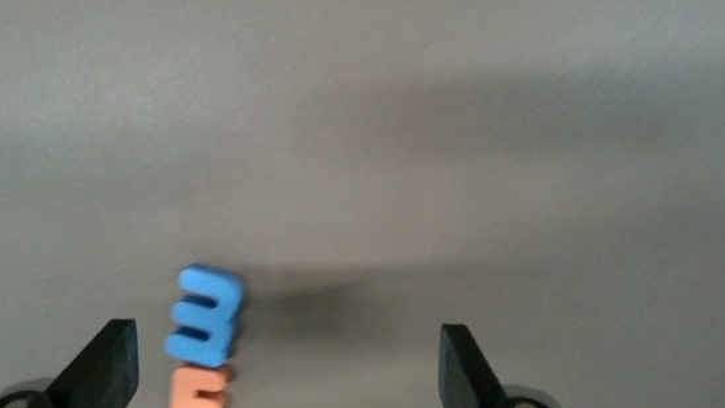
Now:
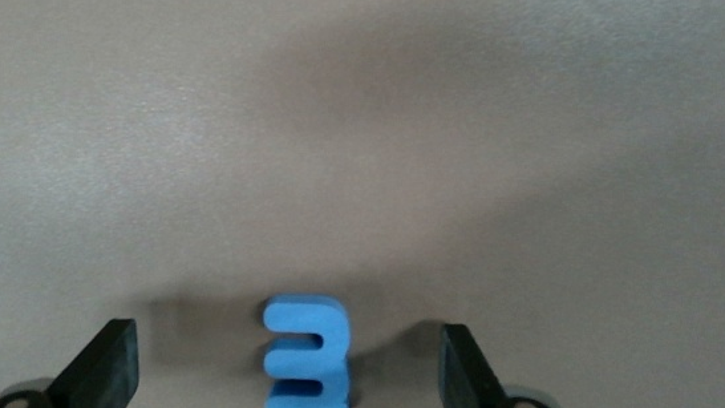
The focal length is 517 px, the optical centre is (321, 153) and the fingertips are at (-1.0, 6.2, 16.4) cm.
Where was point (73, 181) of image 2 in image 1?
[70, 145]
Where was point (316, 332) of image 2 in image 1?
[214, 297]
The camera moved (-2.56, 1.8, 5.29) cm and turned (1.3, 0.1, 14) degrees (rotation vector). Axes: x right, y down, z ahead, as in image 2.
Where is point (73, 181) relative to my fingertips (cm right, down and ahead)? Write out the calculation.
Match in image 1: (70, 145)
Lens distortion: small
With the camera's turn undone = (70, 145) rotated by (-1.3, -0.1, -14) degrees = (76, 218)
Parallax in y = 218 − 181 = 37 px
Pixels from centre = 218 − 153 = 65 px
Depth = (focal length × move down − pixels from centre × move ahead) / parallax = (517 × 1.8 − 65 × 5.29) / 37 = (930.6 − 343.85) / 37 = 586.75 / 37 = 15.9 cm
Right of the camera = (x − centre x) × depth / focal length = (73 − 321) × 15.9 / 517 = -7.6 cm
Down from the camera = (y − centre y) × depth / focal length = (181 − 153) × 15.9 / 517 = 0.9 cm
Offset = (right, down, depth) − fingertips = (-7.6, 0.9, 15.9) − (-1.0, 6.2, 16.4) = (-6.6, -5.3, -0.5) cm
Would closing now pinch that exact spot? no
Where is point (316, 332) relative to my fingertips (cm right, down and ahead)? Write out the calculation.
Match in image 1: (214, 297)
Lens distortion: small
With the camera's turn undone = (214, 297) rotated by (-1.3, -0.1, -14) degrees = (252, 332)
Parallax in x = 252 − 316 = -64 px
Pixels from centre = 252 − 321 = -69 px
Depth = (focal length × move right − pixels from centre × move ahead) / parallax = (517 × (-2.56) − (-69) × 5.29) / (-64) = (-1323.52 − (-365.01)) / (-64) = -958.51 / (-64) = 15.0 cm
Right of the camera = (x − centre x) × depth / focal length = (316 − 321) × 15.0 / 517 = -0.1 cm
Down from the camera = (y − centre y) × depth / focal length = (332 − 153) × 15.0 / 517 = 5.2 cm
Offset = (right, down, depth) − fingertips = (-0.1, 5.2, 15.0) − (-1.0, 6.2, 16.4) = (0.9, -1.0, -1.4) cm
Would closing now pinch that exact spot? maybe
